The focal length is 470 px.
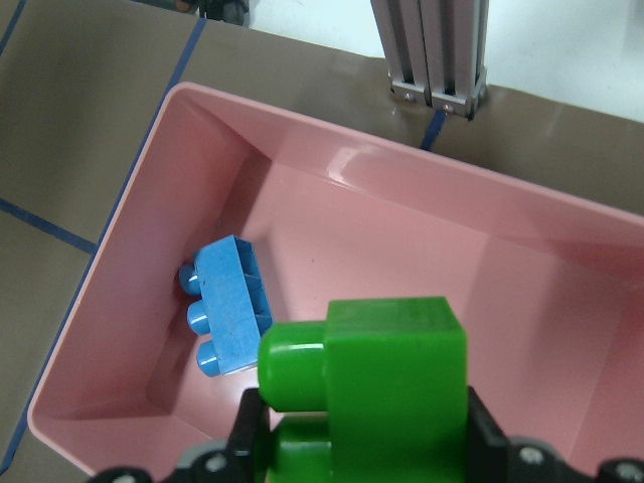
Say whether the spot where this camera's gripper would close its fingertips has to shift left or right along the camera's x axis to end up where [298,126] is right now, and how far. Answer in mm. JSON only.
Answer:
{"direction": "left", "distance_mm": 28}

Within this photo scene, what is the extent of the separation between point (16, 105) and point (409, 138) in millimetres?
417

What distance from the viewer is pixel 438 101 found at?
34.4 centimetres

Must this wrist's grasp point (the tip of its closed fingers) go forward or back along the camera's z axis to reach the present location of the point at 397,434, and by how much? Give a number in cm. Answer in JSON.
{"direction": "back", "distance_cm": 3.1}

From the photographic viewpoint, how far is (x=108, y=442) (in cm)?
30.3

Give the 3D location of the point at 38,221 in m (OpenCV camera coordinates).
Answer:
(-0.278, -0.019, 0.455)

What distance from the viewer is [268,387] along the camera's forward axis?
5.45 inches

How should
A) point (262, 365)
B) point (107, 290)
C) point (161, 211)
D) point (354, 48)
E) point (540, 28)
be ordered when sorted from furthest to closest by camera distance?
point (354, 48), point (540, 28), point (161, 211), point (107, 290), point (262, 365)

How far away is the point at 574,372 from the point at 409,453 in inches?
8.81

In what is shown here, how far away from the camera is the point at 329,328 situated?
134 mm

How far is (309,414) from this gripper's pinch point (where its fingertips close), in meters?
0.021

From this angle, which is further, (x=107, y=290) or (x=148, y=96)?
(x=148, y=96)

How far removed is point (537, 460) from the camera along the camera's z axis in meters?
0.106

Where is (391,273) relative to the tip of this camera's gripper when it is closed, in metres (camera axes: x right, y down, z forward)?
(0.039, -0.034, 0.187)

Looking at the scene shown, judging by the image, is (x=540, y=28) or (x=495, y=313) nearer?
(x=495, y=313)

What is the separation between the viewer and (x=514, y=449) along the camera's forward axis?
0.366 ft

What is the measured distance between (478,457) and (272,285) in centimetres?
26.2

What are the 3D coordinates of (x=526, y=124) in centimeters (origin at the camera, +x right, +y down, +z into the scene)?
(14.8, -8.6, 34.1)

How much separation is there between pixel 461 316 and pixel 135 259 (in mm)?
232

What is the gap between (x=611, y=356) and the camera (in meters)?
0.292

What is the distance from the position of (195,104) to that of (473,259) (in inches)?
8.77

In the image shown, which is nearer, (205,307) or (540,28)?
(205,307)

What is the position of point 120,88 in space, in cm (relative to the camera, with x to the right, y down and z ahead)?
(-19.9, -15.0, 45.7)

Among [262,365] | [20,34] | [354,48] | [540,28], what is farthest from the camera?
[20,34]

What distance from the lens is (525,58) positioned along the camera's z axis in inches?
16.89

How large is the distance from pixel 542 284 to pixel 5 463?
47.7cm

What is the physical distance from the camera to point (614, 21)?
16.29 inches
